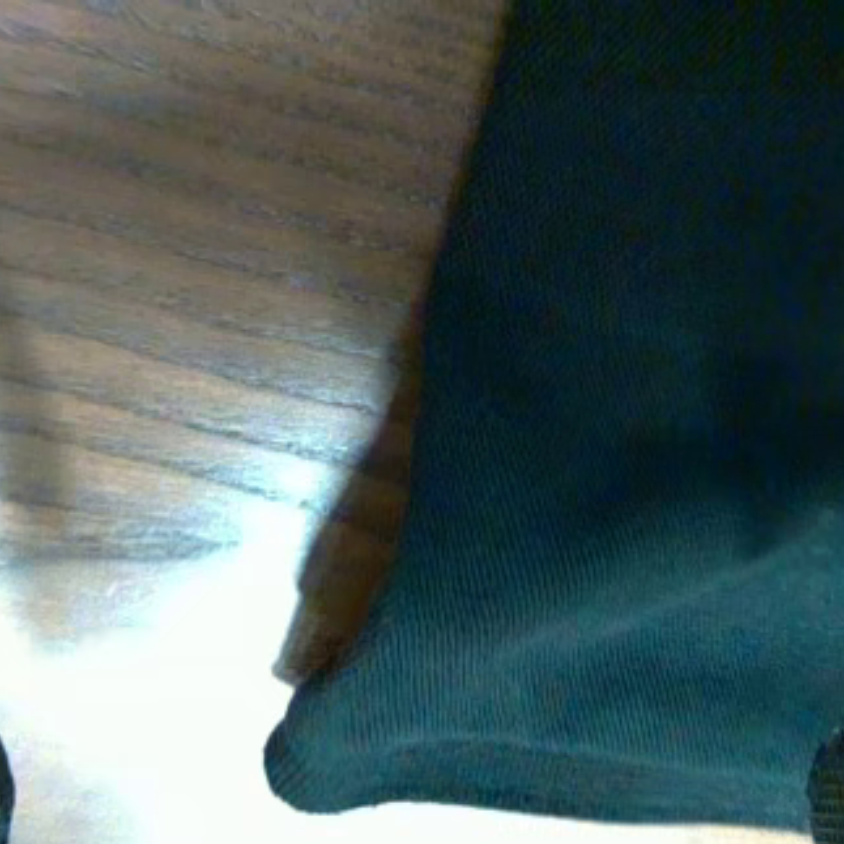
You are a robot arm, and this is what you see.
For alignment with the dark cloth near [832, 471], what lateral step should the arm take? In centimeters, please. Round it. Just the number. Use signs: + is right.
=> 6
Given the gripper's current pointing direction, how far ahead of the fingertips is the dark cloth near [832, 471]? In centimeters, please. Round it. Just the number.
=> 4
